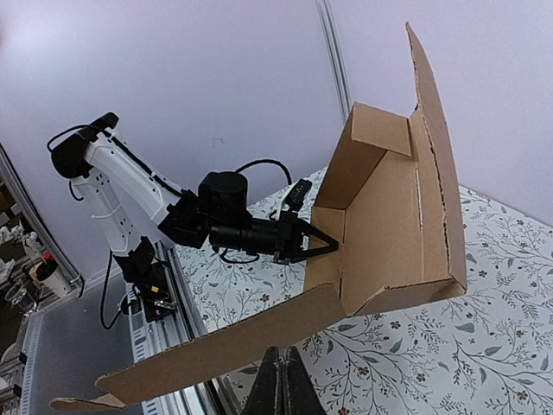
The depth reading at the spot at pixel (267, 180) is 938 mm.
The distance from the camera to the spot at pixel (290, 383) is 69 mm.
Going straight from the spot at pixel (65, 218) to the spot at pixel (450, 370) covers 937 mm.
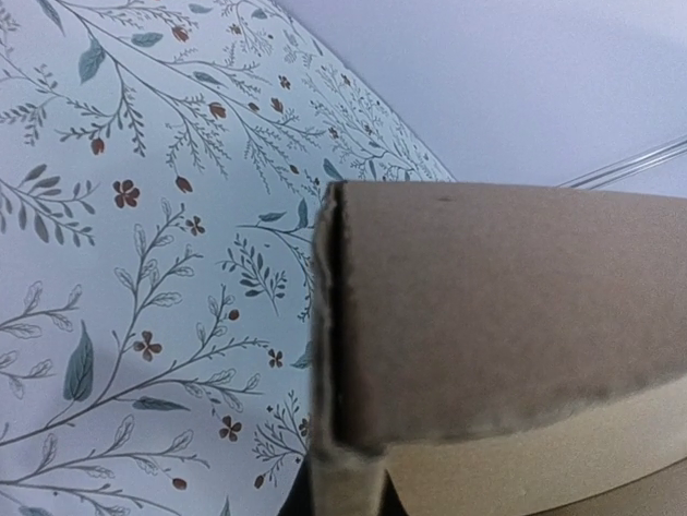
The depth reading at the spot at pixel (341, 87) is 425 mm.
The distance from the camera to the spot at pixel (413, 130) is 593 mm.
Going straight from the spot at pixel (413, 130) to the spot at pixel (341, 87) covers 206 mm.
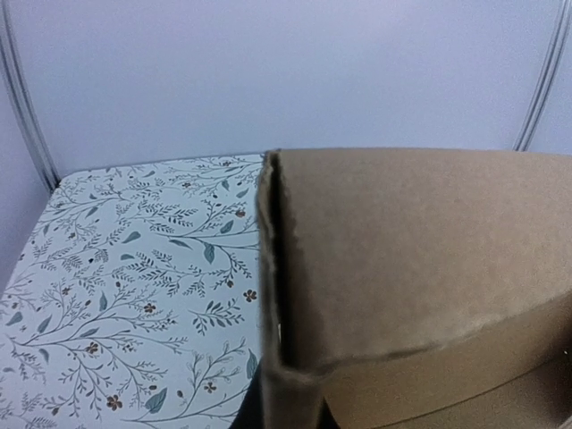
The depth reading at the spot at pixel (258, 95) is 530 mm.
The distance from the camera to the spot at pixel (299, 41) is 474 mm.
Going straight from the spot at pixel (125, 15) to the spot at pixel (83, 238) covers 375 mm.
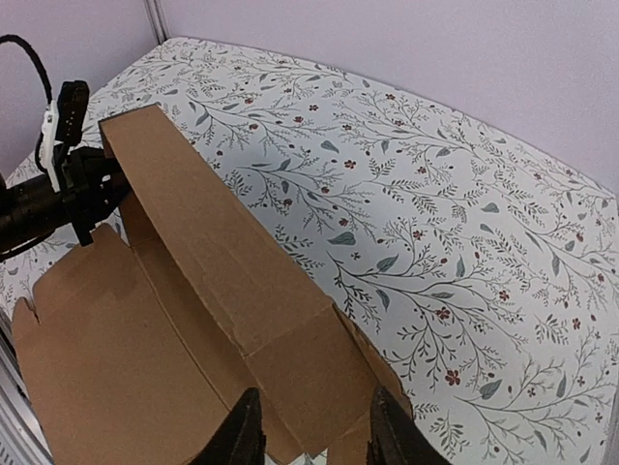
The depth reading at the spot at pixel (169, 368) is 313 mm.
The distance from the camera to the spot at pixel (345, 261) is 390 mm.
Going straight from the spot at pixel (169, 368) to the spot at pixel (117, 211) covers 246 mm.
